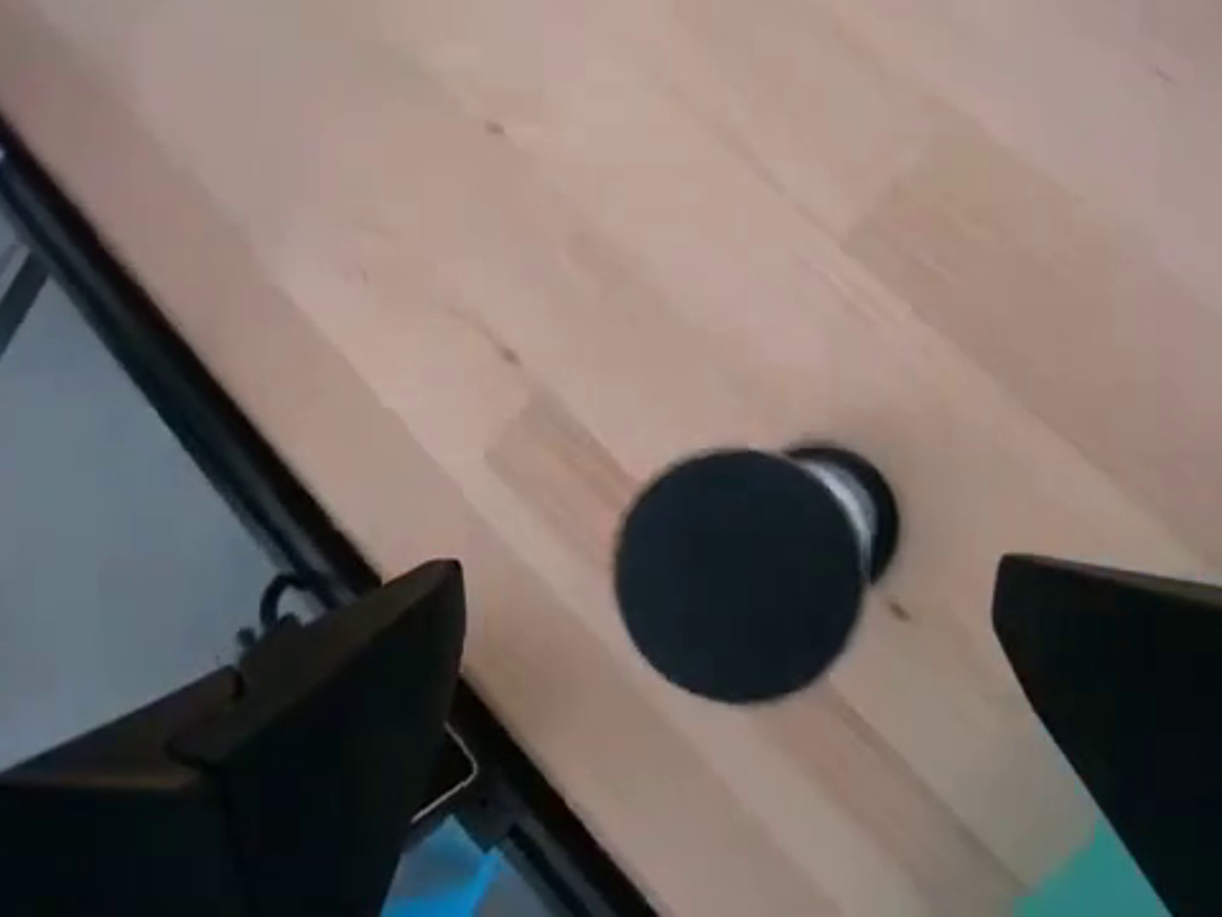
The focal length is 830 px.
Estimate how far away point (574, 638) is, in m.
0.269
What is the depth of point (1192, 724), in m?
0.075
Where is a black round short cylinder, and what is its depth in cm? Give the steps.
Pixel: (749, 556)
Edges: (754, 452), (754, 701)
Apparent size = 701 - 452 = 249 px
Actual size: about 4.4 cm
Distance = focal length * actual size / apparent size = 830 * 4.4 / 249 = 14.7 cm
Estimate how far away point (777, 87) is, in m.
0.243
